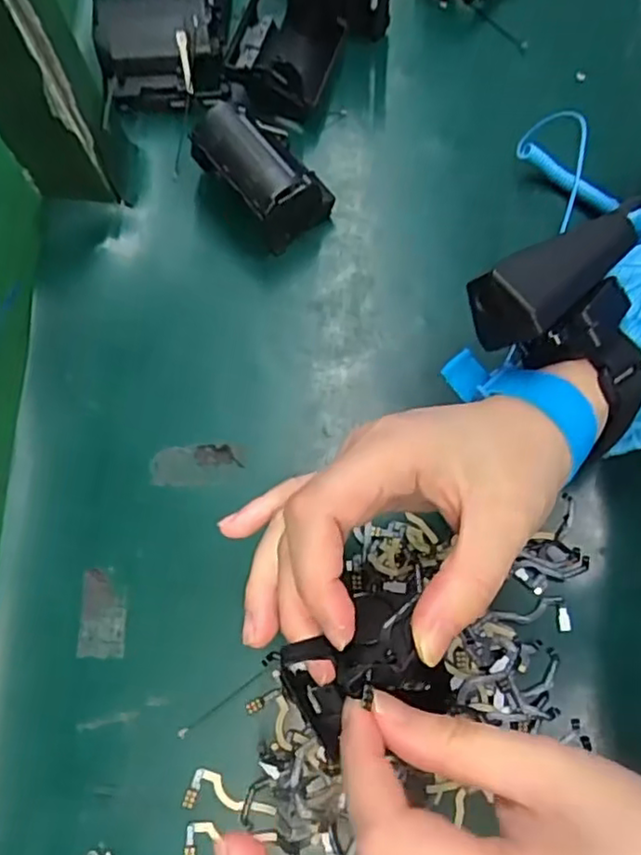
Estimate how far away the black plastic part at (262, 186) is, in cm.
34.8
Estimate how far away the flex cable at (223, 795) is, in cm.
29.7
